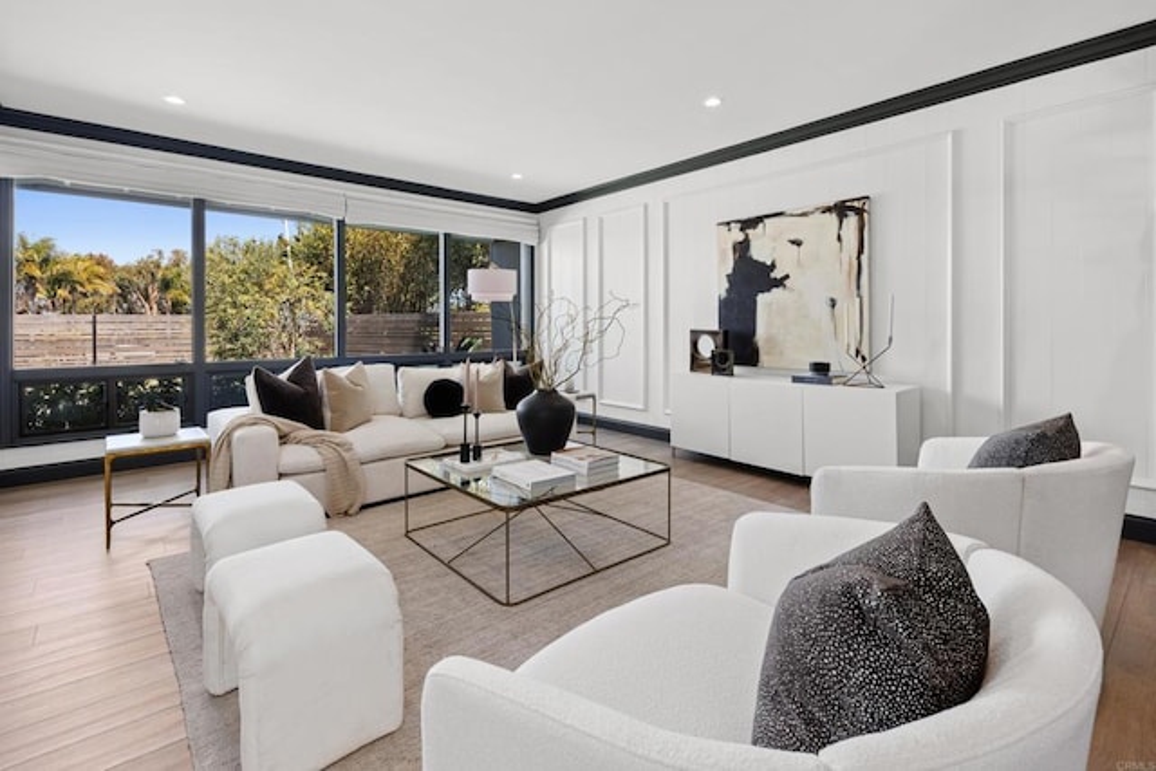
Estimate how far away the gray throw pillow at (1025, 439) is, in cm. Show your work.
Edge pixels: (967, 465), (1079, 434)
Actual span ≈ 37.7 cm
Span in the image = √((1079 − 967)² + (465 − 434)²) = 116 px
Focal length ≈ 580 px
Distance = focal length × actual span / span in the image = 580 × 37.7 / 116 = 188.5 cm
